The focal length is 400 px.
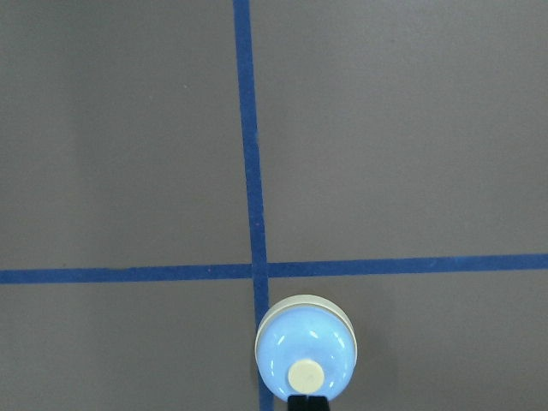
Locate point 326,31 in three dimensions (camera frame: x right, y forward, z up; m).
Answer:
(0.032, 0.244, 0.107)

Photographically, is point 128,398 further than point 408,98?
Yes

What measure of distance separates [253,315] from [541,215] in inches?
7.61

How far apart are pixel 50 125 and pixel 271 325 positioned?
7.64 inches

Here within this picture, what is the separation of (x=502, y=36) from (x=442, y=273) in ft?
0.49

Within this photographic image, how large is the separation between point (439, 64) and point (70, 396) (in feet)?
1.09

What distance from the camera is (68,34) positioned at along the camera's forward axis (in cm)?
25.4

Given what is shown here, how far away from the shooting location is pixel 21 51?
0.26m

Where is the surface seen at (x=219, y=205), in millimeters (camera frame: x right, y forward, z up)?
(-36, 258, -1)

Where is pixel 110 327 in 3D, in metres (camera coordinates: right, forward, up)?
(-0.113, 0.271, -0.085)

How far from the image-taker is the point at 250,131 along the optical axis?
252mm

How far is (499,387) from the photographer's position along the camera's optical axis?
258 millimetres

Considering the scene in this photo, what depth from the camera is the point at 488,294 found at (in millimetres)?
252

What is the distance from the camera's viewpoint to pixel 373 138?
248 millimetres

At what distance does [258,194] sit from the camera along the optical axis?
0.839ft

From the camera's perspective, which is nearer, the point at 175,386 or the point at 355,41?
the point at 355,41

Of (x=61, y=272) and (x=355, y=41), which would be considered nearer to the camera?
(x=355, y=41)

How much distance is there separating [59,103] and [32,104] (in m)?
0.02

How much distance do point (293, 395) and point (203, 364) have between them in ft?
0.24

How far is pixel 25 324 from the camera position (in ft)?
0.90

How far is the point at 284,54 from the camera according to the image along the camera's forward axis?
0.25 meters
